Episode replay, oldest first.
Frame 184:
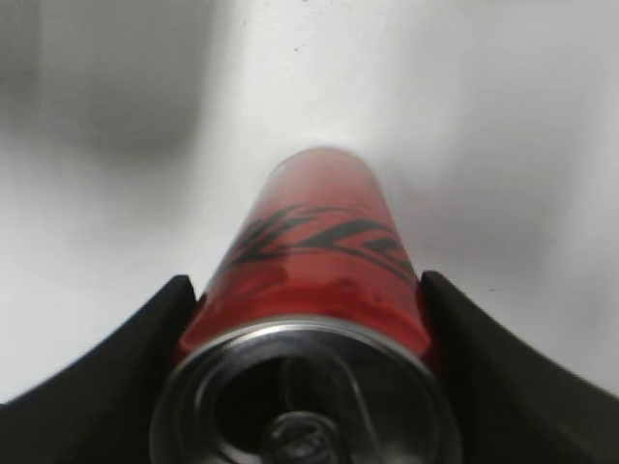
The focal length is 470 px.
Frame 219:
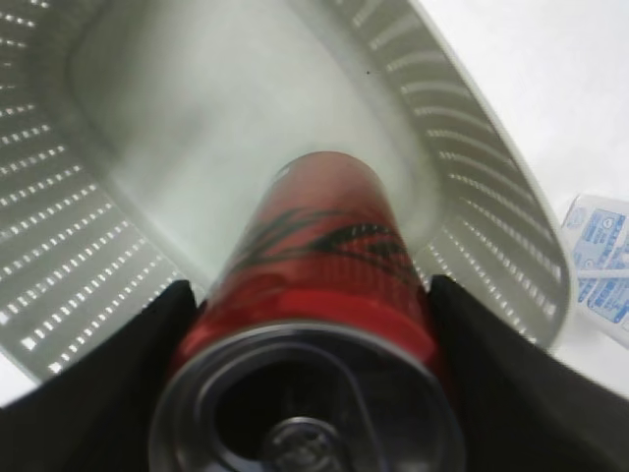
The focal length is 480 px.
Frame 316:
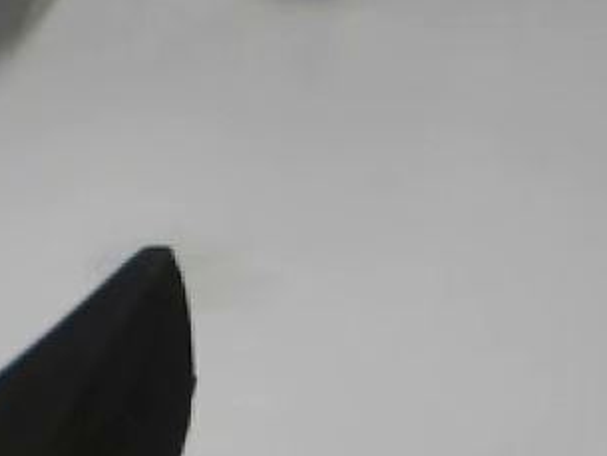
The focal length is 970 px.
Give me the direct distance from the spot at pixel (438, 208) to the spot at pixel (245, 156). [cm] 8.1 cm
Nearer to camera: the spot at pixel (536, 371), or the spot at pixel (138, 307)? the spot at pixel (138, 307)
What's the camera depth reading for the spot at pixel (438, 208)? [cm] 37.6 cm
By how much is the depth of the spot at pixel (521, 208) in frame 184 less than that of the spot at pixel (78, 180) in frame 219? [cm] 6.1 cm
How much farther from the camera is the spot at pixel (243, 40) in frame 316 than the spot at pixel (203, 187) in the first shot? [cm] 21.4 cm
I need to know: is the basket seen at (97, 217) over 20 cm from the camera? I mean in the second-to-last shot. yes
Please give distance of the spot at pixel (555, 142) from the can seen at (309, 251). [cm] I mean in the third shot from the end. 14.2 cm
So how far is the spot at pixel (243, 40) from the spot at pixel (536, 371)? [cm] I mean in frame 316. 19.5 cm
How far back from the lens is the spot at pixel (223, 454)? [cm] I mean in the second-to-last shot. 7.8 cm
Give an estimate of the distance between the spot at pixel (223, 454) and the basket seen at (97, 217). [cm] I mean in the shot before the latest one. 22.0 cm
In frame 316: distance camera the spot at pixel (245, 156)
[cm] 39.8 cm
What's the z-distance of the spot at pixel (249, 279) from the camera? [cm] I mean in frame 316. 36.7 cm
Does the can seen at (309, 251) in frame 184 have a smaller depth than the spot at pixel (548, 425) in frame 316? yes
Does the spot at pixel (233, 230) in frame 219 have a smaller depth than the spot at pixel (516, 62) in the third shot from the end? no
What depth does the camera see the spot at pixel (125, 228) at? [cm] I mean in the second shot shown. 27.5 cm
